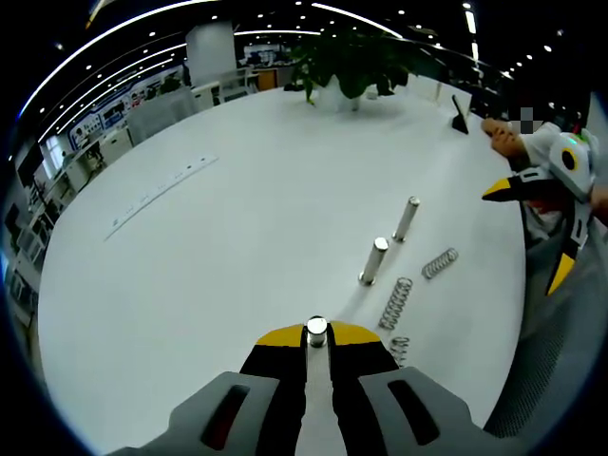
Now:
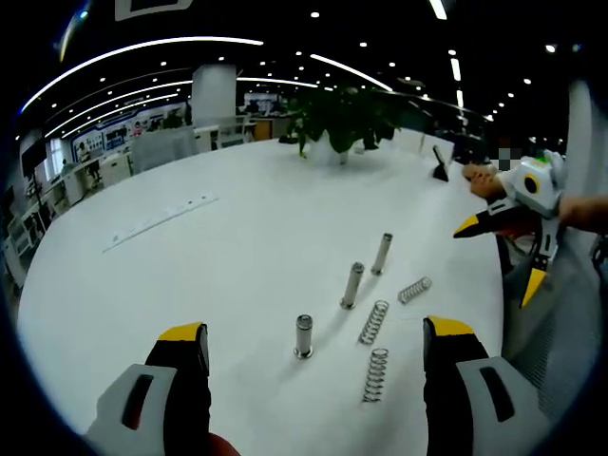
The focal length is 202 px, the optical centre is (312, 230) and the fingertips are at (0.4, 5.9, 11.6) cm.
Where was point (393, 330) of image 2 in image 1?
[417, 310]
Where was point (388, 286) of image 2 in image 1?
[411, 258]
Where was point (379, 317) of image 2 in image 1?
[402, 297]
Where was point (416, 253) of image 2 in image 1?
[440, 216]
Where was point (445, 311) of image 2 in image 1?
[469, 288]
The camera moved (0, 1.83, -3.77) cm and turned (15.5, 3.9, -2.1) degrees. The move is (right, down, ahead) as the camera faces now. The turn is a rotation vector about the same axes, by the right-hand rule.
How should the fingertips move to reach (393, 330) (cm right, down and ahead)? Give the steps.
In image 1: (417, 310)
Lens distortion: large, but it mostly cancels out here
With the camera's turn undone = (417, 310) rotated by (-15.5, -3.9, 2.1) degrees = (411, 383)
Disparity in y = 383 - 330 = 53 px
Pixels from centre = 383 - 230 = 153 px
Depth = (focal length * move down - pixels from centre * move ahead) / disparity = (202 * 1.83 - 153 * (-3.77)) / 53 = (369.66 - (-576.81)) / 53 = 946.47 / 53 = 17.9 cm
Right of the camera ≈ 8.4 cm
Down from the camera ≈ 10.3 cm
From the fingertips = (right, down, depth) - fingertips = (8.4, 10.3, 17.9) - (0.4, 5.9, 11.6) = (8.0, 4.4, 6.3) cm
If I closed now, would that point be between the fingertips? no
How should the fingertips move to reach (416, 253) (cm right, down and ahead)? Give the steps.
In image 1: (440, 216)
Lens distortion: too large to triangulate
Depth ≈ 29.6 cm
Right of the camera ≈ 16.9 cm
Down from the camera ≈ 3.6 cm
From the fingertips = (right, down, depth) - fingertips = (16.9, 3.6, 29.6) - (0.4, 5.9, 11.6) = (16.5, -2.3, 18.0) cm
If I closed now, would that point be between the fingertips? no
